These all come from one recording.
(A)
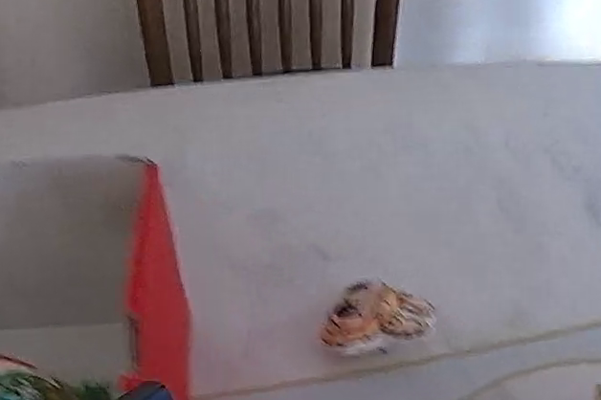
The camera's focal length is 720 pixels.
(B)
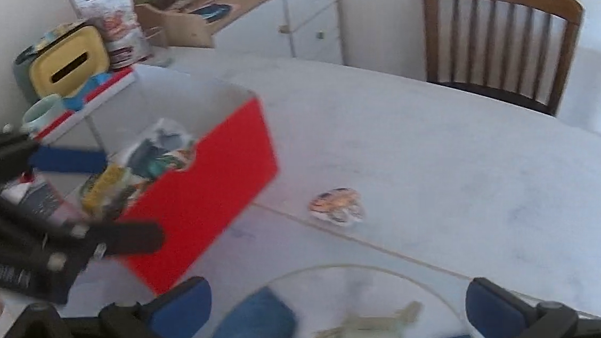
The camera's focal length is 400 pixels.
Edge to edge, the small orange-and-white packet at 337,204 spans 5.1 cm.
